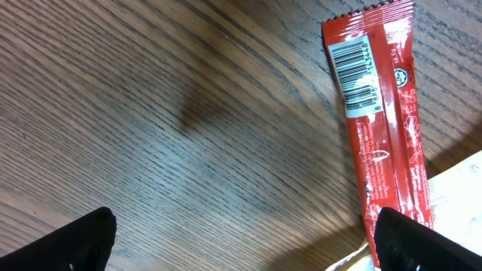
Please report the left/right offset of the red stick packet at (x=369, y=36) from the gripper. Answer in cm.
5.4 cm right.
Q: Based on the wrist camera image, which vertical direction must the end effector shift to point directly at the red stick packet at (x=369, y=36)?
Up.
